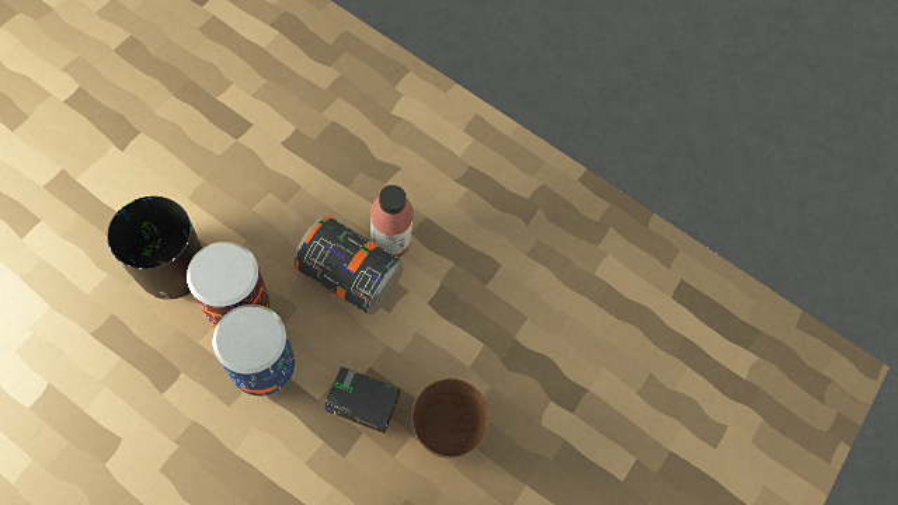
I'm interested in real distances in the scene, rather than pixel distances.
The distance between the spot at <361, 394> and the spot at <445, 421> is 4.0 in.
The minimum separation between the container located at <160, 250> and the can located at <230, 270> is 0.6 in.
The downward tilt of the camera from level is 66 degrees.
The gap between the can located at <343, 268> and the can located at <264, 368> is 2.8 in.
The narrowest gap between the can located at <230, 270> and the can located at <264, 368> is 0.2 in.
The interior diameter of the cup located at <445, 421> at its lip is 3.2 in.
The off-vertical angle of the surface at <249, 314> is 88 degrees.
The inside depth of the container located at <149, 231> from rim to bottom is 3.9 in.
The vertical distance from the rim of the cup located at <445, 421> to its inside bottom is 2.4 in.
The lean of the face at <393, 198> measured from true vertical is 90 degrees.
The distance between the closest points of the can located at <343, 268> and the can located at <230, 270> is 1.5 in.
